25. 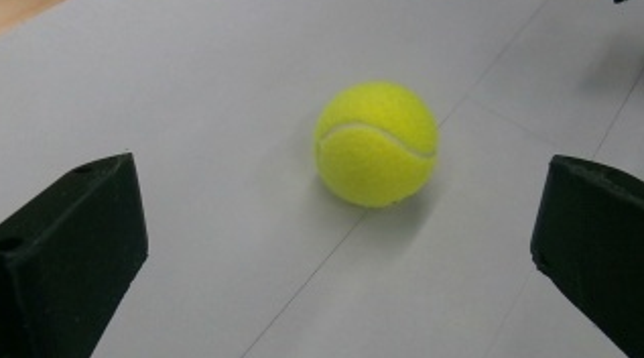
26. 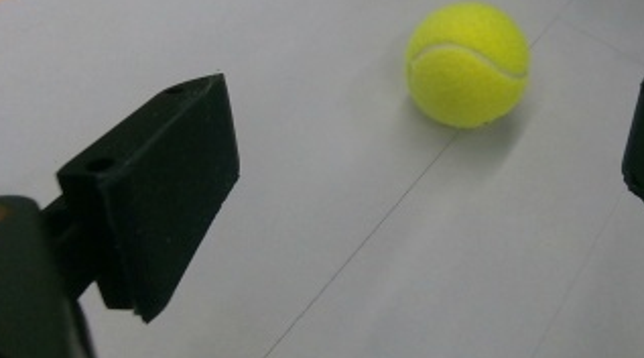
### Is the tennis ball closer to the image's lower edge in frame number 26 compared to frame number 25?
no

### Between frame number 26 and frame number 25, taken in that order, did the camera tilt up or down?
up

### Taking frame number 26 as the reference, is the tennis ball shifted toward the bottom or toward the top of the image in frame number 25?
toward the bottom

